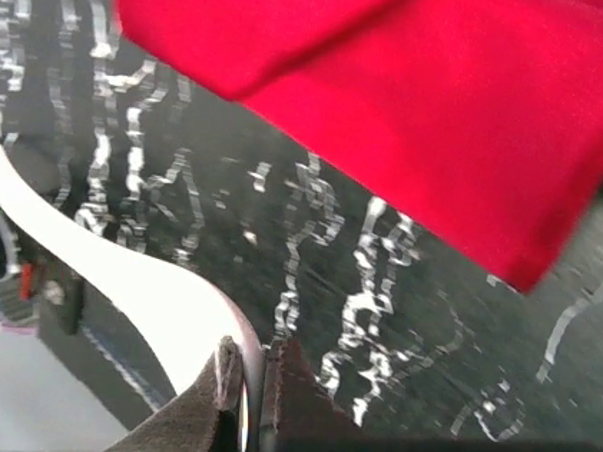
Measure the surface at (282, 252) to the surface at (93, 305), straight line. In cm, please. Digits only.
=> 20.8
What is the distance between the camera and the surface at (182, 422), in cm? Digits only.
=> 8.8
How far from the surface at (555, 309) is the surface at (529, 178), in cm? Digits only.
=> 6.5
